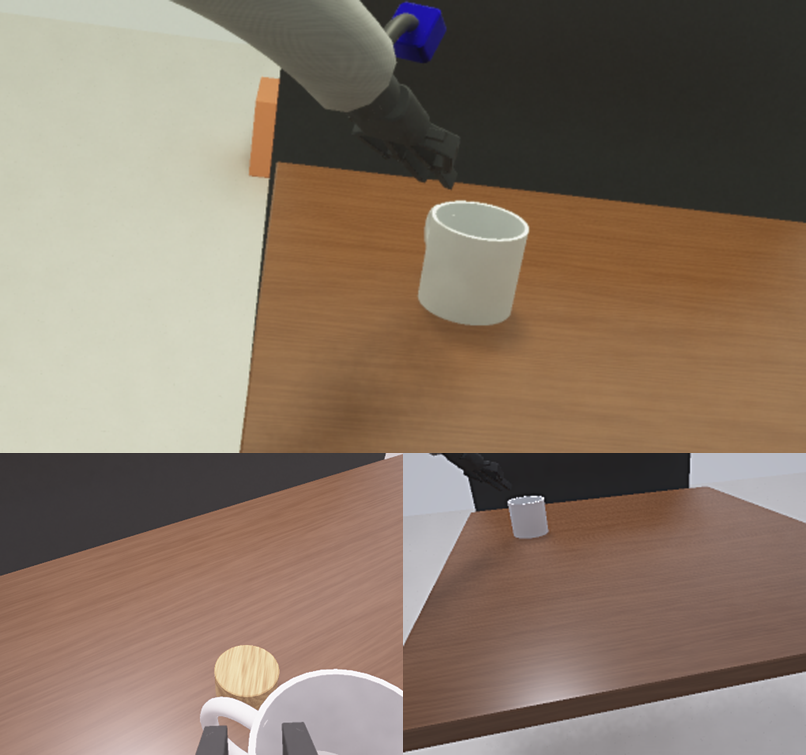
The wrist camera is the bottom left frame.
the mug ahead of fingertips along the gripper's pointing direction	9.8 cm.
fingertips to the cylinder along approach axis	13.8 cm.
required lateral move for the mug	Right.
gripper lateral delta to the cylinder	0.3 cm left.
